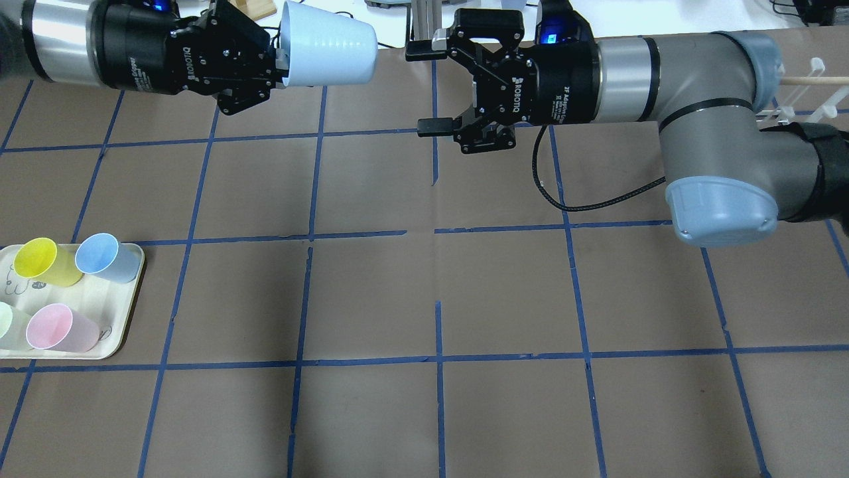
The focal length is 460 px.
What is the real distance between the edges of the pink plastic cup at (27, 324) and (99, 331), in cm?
10.1
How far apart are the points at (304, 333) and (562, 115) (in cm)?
58.5
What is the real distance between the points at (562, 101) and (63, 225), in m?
1.010
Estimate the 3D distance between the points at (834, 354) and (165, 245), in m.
1.198
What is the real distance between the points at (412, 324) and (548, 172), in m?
0.407
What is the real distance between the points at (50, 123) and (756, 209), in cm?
132.2
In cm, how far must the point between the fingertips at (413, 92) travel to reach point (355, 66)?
6.1
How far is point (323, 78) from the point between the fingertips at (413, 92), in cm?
8.8
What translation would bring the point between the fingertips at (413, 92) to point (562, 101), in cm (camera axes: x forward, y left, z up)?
-4.3, -13.5, -2.1
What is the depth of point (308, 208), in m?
0.917
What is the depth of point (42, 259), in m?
0.854
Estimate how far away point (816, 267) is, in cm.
81.7
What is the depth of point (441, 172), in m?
0.941
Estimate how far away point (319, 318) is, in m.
0.829
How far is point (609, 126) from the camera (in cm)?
95.6
